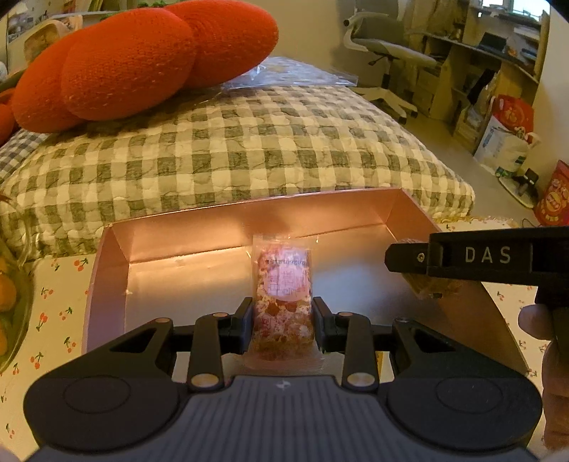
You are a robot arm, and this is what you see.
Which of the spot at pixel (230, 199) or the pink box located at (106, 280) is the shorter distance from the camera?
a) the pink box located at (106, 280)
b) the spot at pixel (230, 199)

a

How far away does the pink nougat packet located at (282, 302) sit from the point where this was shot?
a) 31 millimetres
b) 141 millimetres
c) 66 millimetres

b

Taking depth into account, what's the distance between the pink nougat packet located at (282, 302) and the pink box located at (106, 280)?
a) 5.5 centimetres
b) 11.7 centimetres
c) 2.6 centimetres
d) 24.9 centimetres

b

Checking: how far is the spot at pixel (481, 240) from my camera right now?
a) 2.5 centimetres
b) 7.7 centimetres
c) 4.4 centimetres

b

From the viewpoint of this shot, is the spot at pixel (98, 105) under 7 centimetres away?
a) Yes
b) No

b

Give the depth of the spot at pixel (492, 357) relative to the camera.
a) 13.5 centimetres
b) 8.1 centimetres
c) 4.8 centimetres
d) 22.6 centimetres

a

